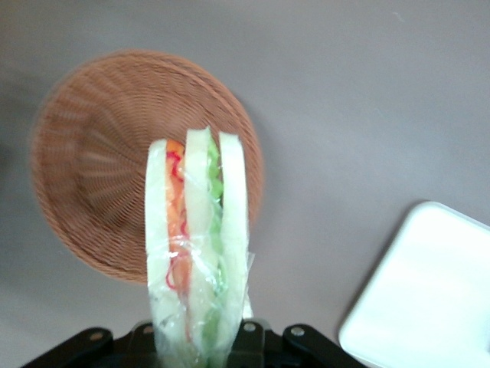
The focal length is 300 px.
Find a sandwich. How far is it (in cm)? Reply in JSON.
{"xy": [198, 252], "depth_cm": 11.4}
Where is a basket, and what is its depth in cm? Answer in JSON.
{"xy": [92, 177], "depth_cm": 41.2}
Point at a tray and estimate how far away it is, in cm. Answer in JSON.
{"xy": [436, 306], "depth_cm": 44.5}
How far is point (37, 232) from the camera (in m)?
0.445
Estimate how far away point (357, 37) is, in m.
0.383
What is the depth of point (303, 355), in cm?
9.8
